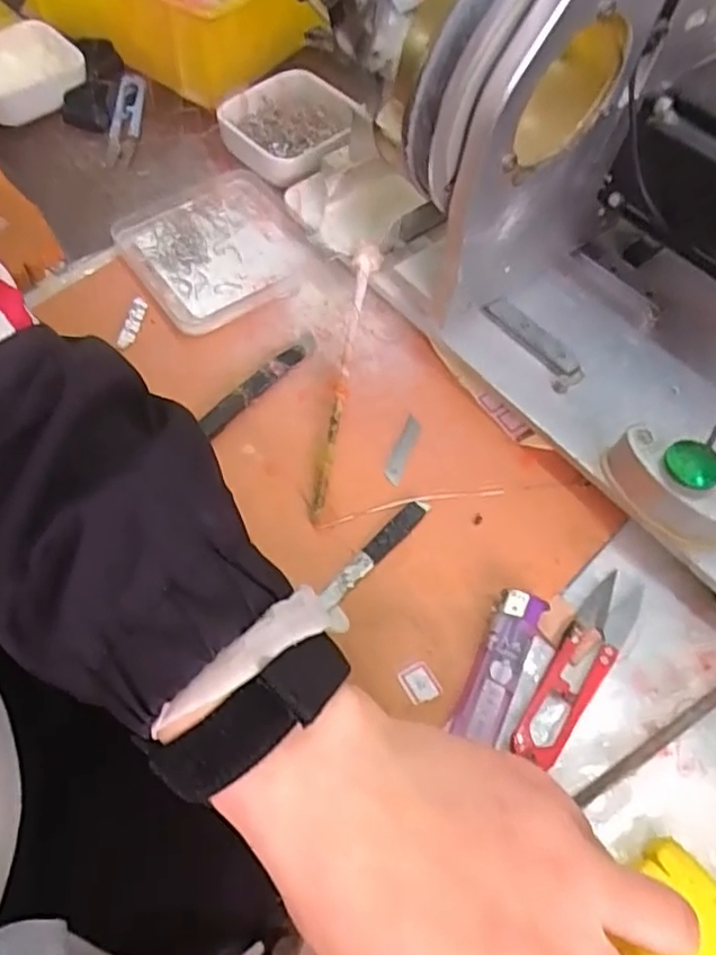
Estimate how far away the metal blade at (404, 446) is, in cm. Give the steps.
Endpoints: (415, 417), (387, 480)
Physical span ~ 3.7 cm
Apparent span = sqrt((415 - 387)**2 + (480 - 417)**2) = 69 px
Focal length ~ 680 px
Distance = focal length * physical span / apparent span = 680 * 3.7 / 69 = 36.5 cm
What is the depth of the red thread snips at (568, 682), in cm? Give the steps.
Endpoints: (635, 583), (533, 761)
Physical span ~ 9.0 cm
Apparent span = sqrt((635 - 533)**2 + (761 - 583)**2) = 205 px
Distance = focal length * physical span / apparent span = 680 * 9.0 / 205 = 29.9 cm
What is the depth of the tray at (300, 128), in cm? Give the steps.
Endpoints: (244, 166), (328, 82)
Physical span ~ 8.3 cm
Apparent span = sqrt((328 - 244)**2 + (166 - 82)**2) = 119 px
Distance = focal length * physical span / apparent span = 680 * 8.3 / 119 = 47.4 cm
